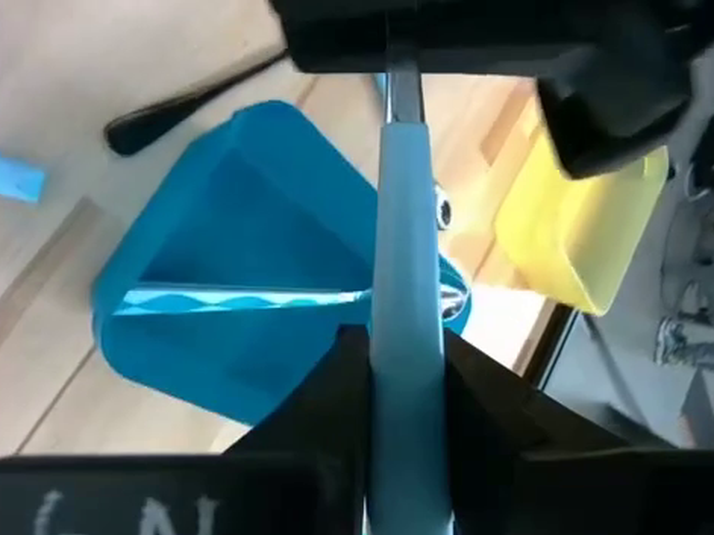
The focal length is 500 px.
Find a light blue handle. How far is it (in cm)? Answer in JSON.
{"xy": [411, 514], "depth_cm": 7.3}
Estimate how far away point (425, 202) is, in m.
0.09
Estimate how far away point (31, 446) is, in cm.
21.9
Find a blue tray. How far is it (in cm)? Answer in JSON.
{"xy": [255, 220], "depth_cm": 27.3}
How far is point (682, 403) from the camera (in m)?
3.59
